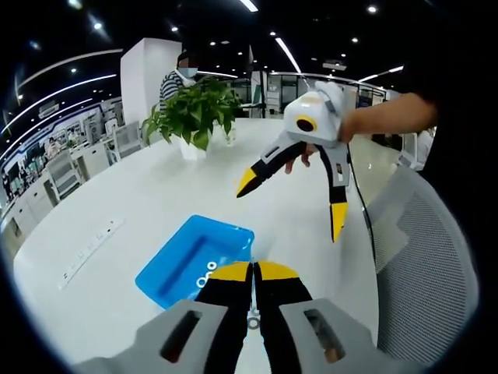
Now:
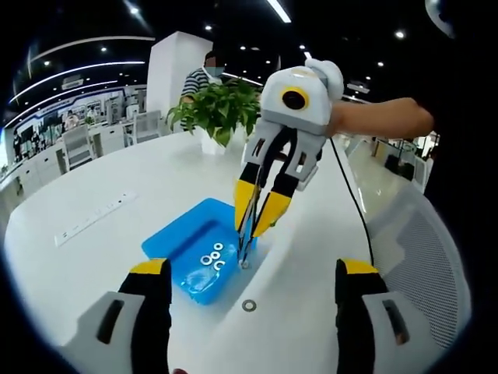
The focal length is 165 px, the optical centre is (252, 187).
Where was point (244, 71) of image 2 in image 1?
[217, 66]
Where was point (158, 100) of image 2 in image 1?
[134, 110]
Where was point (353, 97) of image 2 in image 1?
[330, 75]
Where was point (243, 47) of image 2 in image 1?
[213, 43]
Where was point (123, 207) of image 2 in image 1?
[113, 236]
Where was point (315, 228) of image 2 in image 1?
[311, 226]
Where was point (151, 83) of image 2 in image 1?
[125, 95]
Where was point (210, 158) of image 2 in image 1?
[192, 164]
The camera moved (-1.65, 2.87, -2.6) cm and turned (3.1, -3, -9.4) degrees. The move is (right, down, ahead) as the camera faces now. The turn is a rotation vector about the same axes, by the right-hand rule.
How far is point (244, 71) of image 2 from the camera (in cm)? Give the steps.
Same point in image 1: (217, 66)
Lens distortion: too large to triangulate
Depth ~ 446.4 cm
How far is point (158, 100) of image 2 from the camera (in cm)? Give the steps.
Same point in image 1: (134, 110)
Lens distortion: too large to triangulate
Depth ~ 260.3 cm
